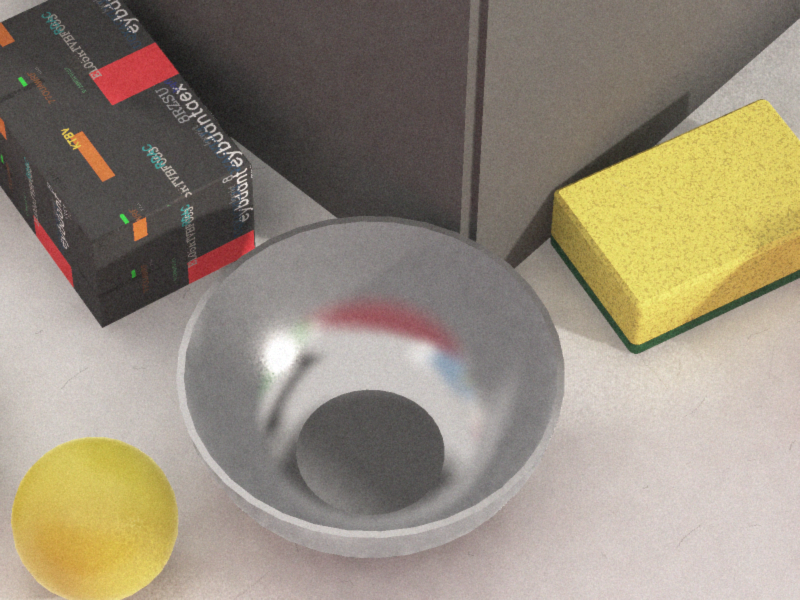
Can you measure the sponge seen at x=686, y=226 to the ball seen at x=94, y=519? Tell me briefly.
My estimate is 0.29 m.
Can you measure the bowl seen at x=370, y=384 to the point at x=487, y=5? Tell me briefly.
My estimate is 0.20 m.
Can you measure the point at x=65, y=33 to the point at x=610, y=127? Tell me briefly.
My estimate is 0.24 m.
Can you measure the point at x=482, y=292 to the point at x=231, y=100? Tell me briefly.
My estimate is 0.16 m.
Can you measure the point at x=331, y=292 to the point at x=361, y=394? Tell me briefly.
My estimate is 0.05 m.
Estimate depth: the sponge seen at x=686, y=226. Tell me briefly.
Close to 1.34 m.
Give me the range from the camera to the ball seen at x=94, y=519. Tell me briefly.
1.22 m or so.
